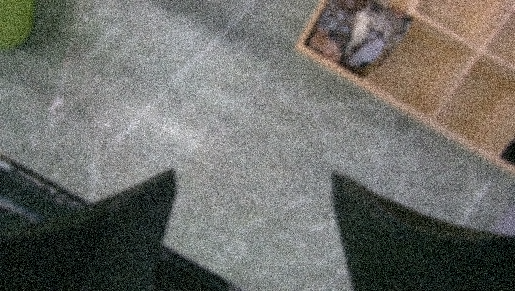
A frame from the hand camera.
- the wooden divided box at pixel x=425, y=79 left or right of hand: right
